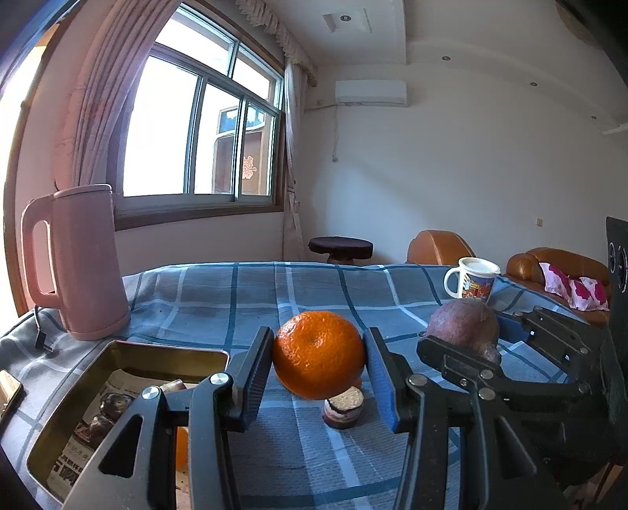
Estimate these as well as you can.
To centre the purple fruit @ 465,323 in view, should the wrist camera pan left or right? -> right
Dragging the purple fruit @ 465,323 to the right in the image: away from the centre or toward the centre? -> away from the centre
